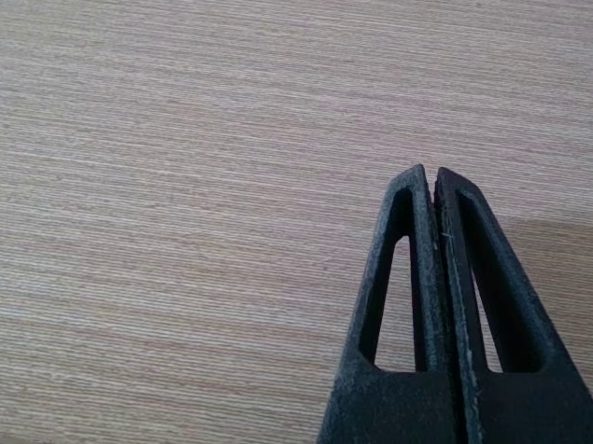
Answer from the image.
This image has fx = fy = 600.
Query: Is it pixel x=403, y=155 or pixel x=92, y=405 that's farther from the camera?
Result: Pixel x=403, y=155
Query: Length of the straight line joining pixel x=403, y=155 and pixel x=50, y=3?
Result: 11.5 centimetres
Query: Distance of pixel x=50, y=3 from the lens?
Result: 18.6 centimetres
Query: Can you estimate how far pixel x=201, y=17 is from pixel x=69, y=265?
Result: 8.2 centimetres
